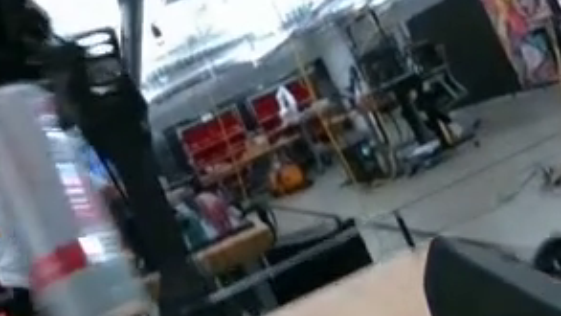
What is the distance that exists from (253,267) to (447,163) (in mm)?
3861

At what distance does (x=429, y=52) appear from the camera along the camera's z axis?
18.325ft

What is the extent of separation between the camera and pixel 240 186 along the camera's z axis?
16.781ft

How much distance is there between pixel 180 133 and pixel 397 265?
4550mm

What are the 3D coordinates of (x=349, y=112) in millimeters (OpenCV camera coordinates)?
(540, -382, 5408)

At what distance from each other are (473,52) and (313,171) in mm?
1657

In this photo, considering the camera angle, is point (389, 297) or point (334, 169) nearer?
point (389, 297)

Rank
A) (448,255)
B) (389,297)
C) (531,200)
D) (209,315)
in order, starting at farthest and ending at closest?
(531,200), (209,315), (389,297), (448,255)

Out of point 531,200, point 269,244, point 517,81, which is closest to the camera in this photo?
point 269,244

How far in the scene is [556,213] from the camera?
3.812 meters

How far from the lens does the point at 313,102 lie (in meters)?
5.322

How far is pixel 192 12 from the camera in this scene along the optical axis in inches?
195.54

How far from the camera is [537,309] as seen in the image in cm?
9.3

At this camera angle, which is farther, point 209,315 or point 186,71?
point 186,71

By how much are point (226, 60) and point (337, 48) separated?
0.946 metres

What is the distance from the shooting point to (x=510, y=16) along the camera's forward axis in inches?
211.79

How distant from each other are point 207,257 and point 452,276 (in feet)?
6.555

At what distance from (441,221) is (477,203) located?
28.4 cm

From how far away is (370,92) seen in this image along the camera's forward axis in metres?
5.465

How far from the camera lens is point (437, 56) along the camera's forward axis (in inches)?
220.31

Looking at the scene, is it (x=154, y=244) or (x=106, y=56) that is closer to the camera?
(x=106, y=56)

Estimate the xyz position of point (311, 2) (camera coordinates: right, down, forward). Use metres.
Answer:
(0.224, -1.264, 5.246)

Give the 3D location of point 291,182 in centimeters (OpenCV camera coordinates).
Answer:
(7.1, 20.4, 525.1)
